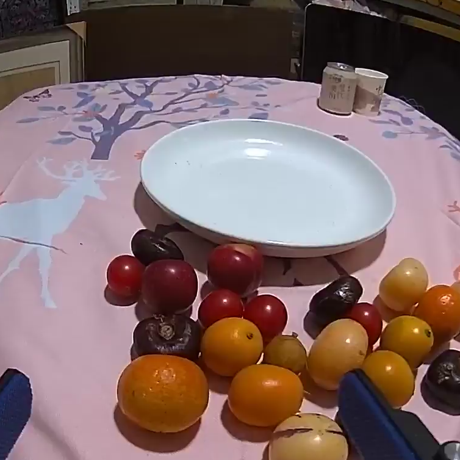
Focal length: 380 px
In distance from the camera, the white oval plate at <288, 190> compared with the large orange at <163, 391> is farther.
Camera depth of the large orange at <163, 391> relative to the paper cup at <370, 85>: closer.
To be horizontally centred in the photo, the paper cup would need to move left.
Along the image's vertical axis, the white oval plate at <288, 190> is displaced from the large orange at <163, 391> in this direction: up.
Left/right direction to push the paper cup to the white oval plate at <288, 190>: left.
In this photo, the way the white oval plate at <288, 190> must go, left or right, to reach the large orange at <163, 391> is left.
